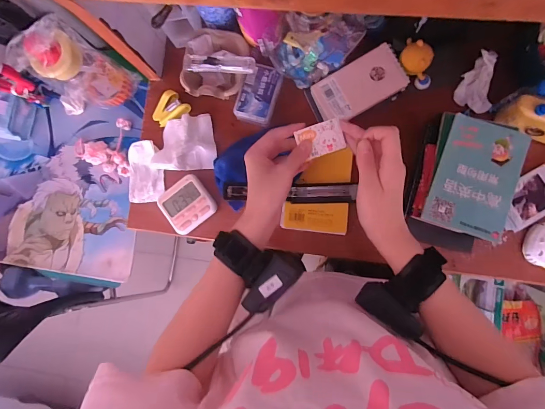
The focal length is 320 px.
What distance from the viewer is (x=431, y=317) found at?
0.344 m

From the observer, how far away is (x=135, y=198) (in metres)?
0.553

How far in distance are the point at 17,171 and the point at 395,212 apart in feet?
2.493

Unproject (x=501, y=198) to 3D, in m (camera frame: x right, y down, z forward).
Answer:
(0.291, -0.008, 0.406)

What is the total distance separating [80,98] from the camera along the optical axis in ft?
2.155

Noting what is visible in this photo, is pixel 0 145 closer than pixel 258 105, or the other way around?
pixel 258 105

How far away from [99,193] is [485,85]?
0.716 m

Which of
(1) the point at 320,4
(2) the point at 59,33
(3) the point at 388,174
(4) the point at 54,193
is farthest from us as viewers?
(4) the point at 54,193

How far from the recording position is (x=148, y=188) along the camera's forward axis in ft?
1.808

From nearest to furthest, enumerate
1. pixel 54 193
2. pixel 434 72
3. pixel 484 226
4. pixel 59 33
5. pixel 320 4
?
pixel 320 4, pixel 484 226, pixel 59 33, pixel 434 72, pixel 54 193

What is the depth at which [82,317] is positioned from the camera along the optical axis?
1.589m

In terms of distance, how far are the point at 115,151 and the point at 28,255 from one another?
0.940 ft

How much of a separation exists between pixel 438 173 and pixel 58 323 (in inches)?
70.14

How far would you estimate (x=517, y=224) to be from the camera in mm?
480

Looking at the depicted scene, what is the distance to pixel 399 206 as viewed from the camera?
0.334 m

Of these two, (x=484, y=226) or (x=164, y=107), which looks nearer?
(x=484, y=226)

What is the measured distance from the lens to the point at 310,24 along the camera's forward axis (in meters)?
0.418

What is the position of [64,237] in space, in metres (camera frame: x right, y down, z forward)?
(-0.426, 0.069, 0.656)

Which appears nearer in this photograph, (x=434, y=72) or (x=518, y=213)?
(x=518, y=213)

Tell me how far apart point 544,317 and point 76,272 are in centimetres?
125.0

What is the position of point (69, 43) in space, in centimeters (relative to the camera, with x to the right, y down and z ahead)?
(-31.1, -24.7, 48.9)

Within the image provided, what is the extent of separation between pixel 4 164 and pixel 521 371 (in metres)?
0.920

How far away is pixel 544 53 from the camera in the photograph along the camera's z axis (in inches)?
17.74
